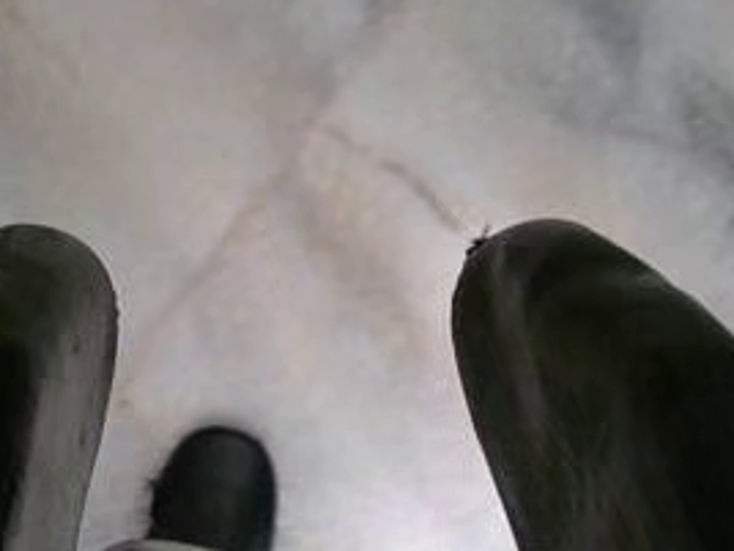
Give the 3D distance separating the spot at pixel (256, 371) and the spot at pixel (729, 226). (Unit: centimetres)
Roughly 28.8 centimetres.
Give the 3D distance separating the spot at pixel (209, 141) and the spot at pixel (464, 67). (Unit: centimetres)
Roughly 15.1 centimetres.
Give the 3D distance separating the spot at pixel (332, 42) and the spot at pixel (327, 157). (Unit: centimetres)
Roughly 6.4 centimetres.
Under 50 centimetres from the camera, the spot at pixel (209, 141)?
Nope.
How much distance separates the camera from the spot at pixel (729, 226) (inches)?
Roughly 26.2 inches.
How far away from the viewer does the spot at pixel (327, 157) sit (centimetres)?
Roughly 64.0 centimetres.
